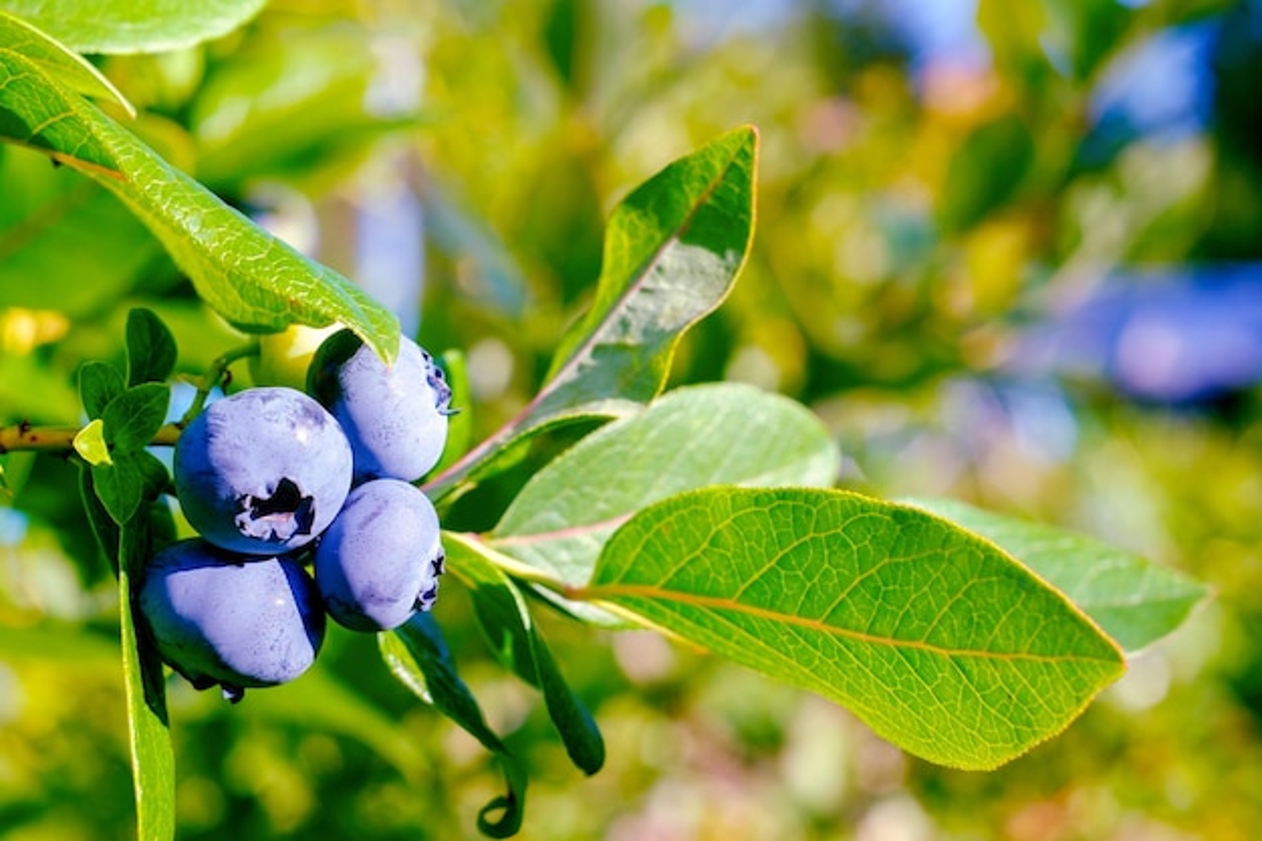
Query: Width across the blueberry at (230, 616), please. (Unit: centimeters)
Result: Roughly 1.6 cm.
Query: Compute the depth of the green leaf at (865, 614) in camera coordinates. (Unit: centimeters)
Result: Roughly 16.6 cm.
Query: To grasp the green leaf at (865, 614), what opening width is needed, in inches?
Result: Roughly 0.7 in.
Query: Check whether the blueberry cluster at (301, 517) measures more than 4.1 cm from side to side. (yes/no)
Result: No.
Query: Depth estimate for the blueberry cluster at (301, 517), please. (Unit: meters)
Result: Roughly 0.159 m.
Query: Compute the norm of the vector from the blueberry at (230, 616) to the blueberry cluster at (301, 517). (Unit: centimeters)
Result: Roughly 1.0 cm.
